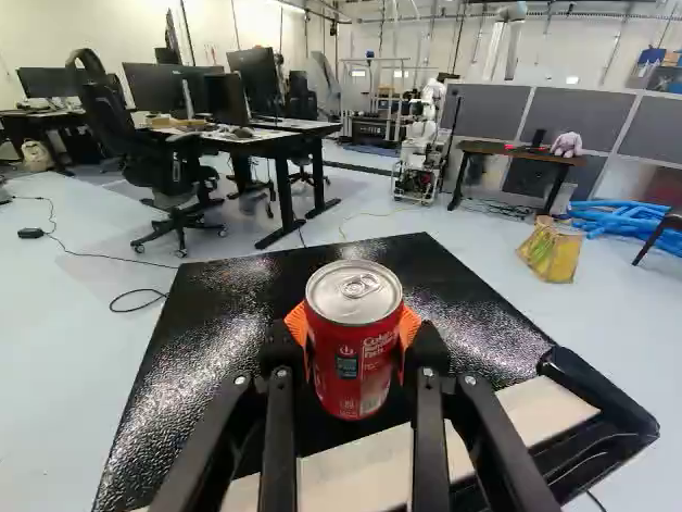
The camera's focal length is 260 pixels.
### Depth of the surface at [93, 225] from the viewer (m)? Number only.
2.3

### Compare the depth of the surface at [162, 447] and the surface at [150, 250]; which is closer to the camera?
surface at [162, 447]

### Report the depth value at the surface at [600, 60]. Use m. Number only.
5.0

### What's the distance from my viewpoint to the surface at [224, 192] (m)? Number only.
3.1

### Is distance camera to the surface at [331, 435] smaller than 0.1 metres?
No.

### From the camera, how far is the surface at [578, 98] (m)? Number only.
2.4

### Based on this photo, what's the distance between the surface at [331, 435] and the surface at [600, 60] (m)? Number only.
8.2

